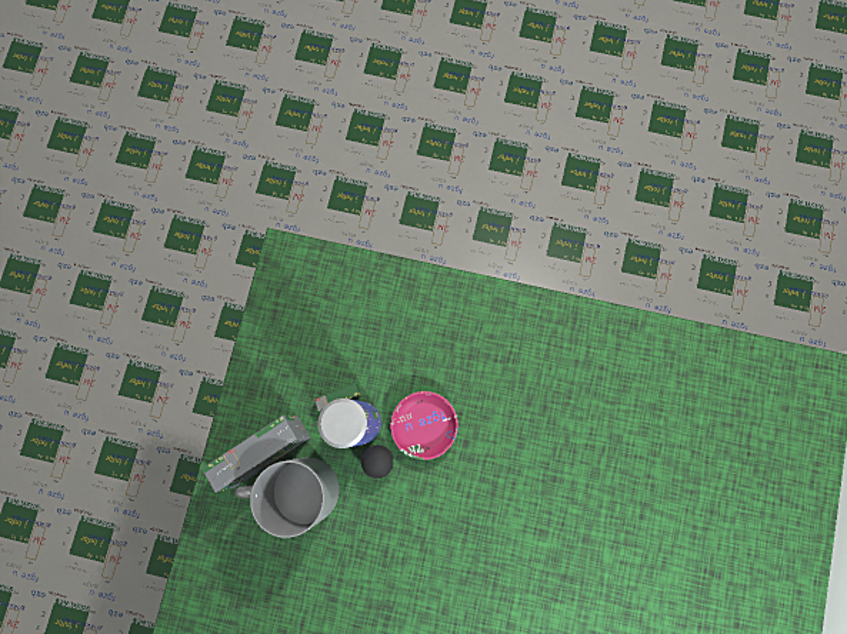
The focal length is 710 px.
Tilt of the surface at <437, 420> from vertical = 90°
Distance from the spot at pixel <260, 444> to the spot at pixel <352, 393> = 12.5 cm
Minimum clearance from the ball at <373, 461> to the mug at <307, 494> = 3.6 cm
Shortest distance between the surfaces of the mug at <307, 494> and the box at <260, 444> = 0.8 cm
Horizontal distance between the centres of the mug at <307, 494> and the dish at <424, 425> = 16.7 cm
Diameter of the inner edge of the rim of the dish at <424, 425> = 7.8 cm
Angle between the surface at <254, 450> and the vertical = 90°
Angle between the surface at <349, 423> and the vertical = 90°
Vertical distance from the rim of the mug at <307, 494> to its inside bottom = 9.0 cm
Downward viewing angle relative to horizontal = 81°
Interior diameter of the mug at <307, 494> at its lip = 7.9 cm
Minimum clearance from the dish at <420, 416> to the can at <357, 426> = 1.4 cm
